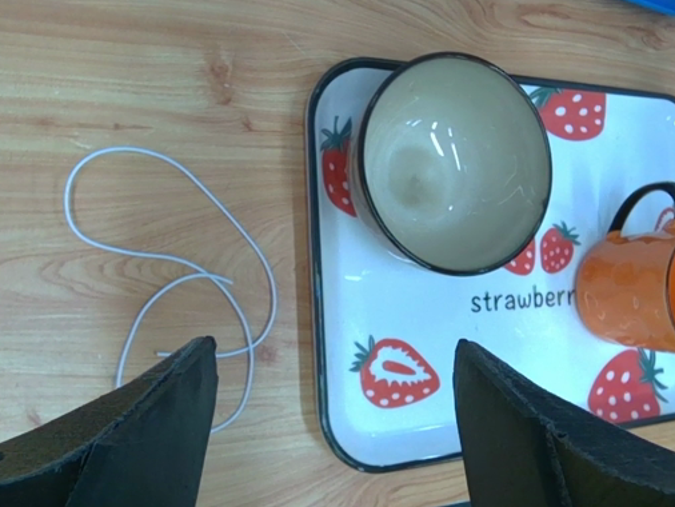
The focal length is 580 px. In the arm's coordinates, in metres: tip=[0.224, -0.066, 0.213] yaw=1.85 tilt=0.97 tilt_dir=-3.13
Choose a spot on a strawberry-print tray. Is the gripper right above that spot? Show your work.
Strawberry-print tray: pixel (398, 310)
Spot straight below the gripper: (209, 325)
Gap right in the picture ≈ 0.125 m
Gap up in the picture ≈ 0.011 m
Picture right, in the arm's axes = (cos(yaw), sin(yaw)) = (cos(1.85), sin(1.85)) = (-0.276, 0.961)
Picture up, in the arm's axes = (-sin(yaw), cos(yaw)) = (-0.961, -0.276)
Move = gap right × picture right + gap up × picture up = 0.125 × (-0.276, 0.961) + 0.011 × (-0.961, -0.276) = (-0.045, 0.117) m
Target = tip + move = (0.224, -0.066) + (-0.045, 0.117) = (0.179, 0.051) m
Length of the move = √((-0.045)² + 0.117²) = 0.125 m
Lined up (within 0.02 m)? 0.125 ≥ 0.02, so no
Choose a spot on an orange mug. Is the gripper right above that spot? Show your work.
Orange mug: pixel (666, 282)
Spot straight below the gripper: (209, 325)
Gap right in the picture ≈ 0.273 m
Gap up in the picture ≈ 0.031 m
Picture right, in the arm's axes = (cos(yaw), sin(yaw)) = (cos(1.85), sin(1.85)) = (-0.276, 0.961)
Picture up, in the arm's axes = (-sin(yaw), cos(yaw)) = (-0.961, -0.276)
Move = gap right × picture right + gap up × picture up = 0.273 × (-0.276, 0.961) + 0.031 × (-0.961, -0.276) = (-0.105, 0.254) m
Target = tip + move = (0.224, -0.066) + (-0.105, 0.254) = (0.119, 0.188) m
Length of the move = √((-0.105)² + 0.254²) = 0.275 m
Lined up (within 0.02 m)? 0.275 ≥ 0.02, so no
